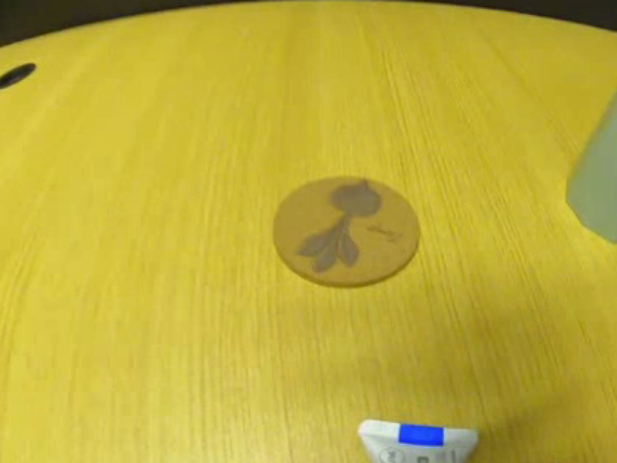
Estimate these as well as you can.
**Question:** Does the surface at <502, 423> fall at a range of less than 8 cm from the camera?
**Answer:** no

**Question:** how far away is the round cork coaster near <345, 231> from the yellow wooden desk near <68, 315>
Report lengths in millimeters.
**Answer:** 172 mm

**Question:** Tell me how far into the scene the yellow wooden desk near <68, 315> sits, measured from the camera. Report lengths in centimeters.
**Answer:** 24.5 cm

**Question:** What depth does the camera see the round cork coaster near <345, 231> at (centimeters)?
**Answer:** 27.8 cm

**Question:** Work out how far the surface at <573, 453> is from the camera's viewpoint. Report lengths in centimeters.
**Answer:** 17.7 cm

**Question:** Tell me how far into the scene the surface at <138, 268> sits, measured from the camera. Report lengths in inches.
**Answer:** 10.5 in

